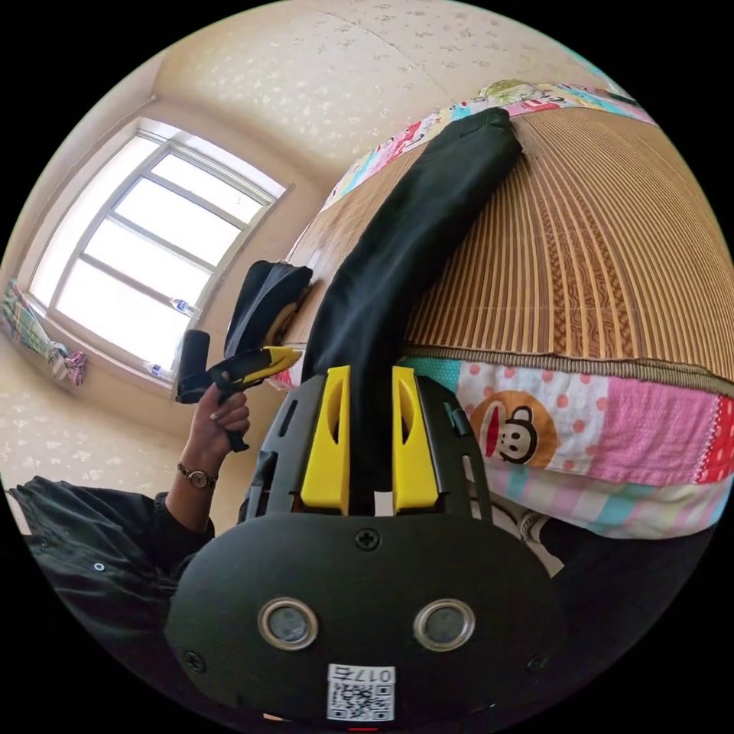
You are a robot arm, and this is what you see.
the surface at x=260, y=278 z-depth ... 56 centimetres
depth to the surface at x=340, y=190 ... 93 centimetres
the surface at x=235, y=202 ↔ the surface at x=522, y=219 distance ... 211 centimetres
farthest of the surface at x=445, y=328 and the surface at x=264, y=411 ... The surface at x=264, y=411
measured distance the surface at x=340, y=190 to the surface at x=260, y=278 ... 84 centimetres
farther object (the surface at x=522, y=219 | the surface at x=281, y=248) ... The surface at x=281, y=248
